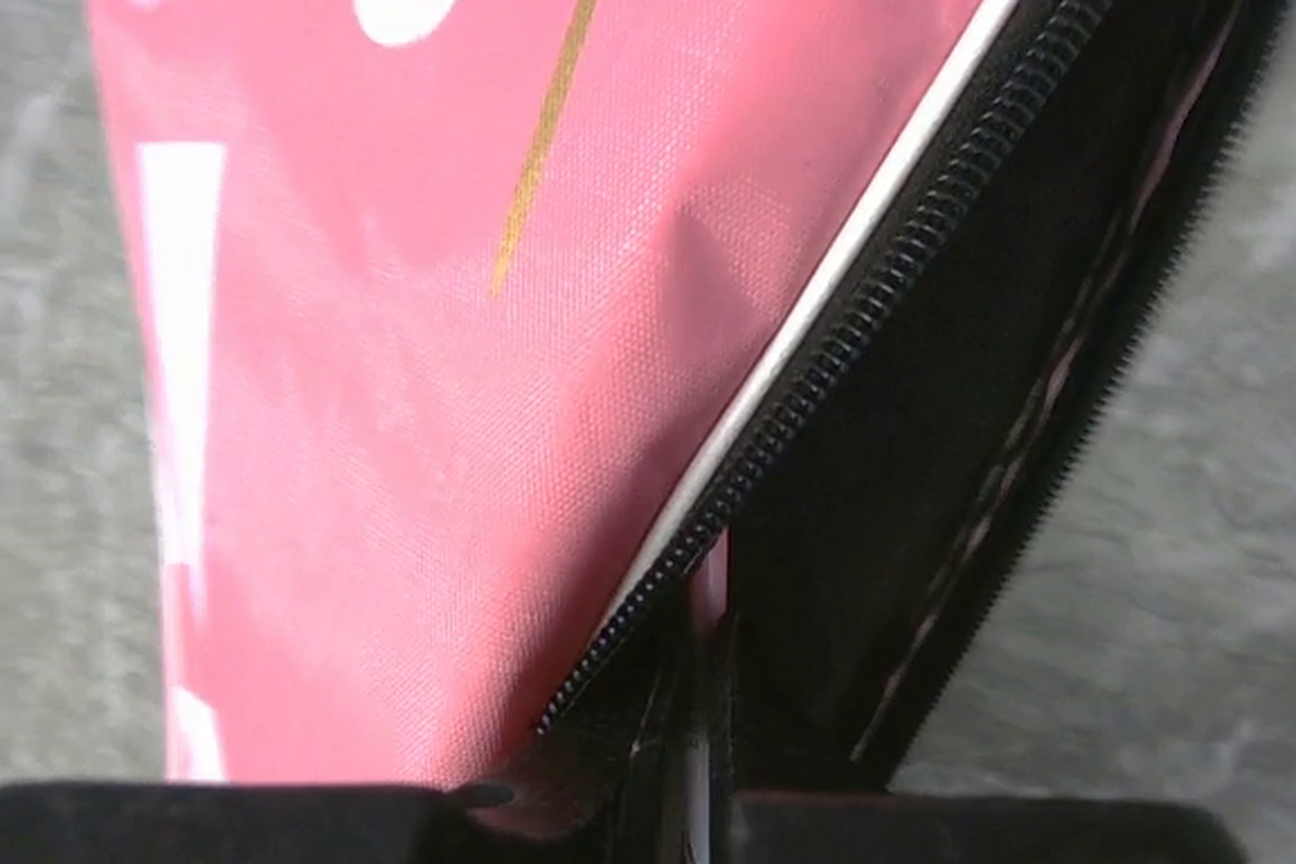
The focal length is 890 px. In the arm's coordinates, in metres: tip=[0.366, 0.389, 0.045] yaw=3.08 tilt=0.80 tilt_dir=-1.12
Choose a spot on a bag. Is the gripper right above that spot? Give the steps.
Bag: pixel (547, 291)
Going straight down, the gripper lands at: (757, 604)
Error right in the image ≈ -0.010 m
Error up in the image ≈ 0.054 m
Image right, in the arm's axes = (cos(yaw), sin(yaw)) = (cos(3.08), sin(3.08)) = (-0.998, 0.062)
Image up, in the arm's axes = (-sin(yaw), cos(yaw)) = (-0.062, -0.998)
Move = error right × image right + error up × image up = -0.010 × (-0.998, 0.062) + 0.054 × (-0.062, -0.998) = (0.007, -0.055) m
New position = tip + move = (0.366, 0.389) + (0.007, -0.055) = (0.373, 0.334) m
Distance to move = √(0.007² + (-0.055)²) = 0.055 m
Lined up (within 0.02 m)? 0.055 ≥ 0.02, so no
